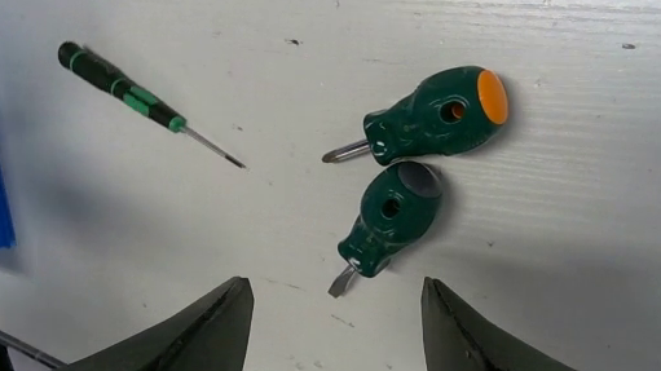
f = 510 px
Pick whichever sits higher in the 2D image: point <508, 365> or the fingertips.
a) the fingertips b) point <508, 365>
a) the fingertips
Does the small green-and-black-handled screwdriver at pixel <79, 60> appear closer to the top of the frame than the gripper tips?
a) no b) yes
b) yes
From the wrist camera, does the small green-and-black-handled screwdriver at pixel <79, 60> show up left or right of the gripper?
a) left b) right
a) left
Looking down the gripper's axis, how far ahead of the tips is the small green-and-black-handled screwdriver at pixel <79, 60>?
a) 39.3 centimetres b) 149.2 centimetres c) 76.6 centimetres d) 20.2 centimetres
d) 20.2 centimetres
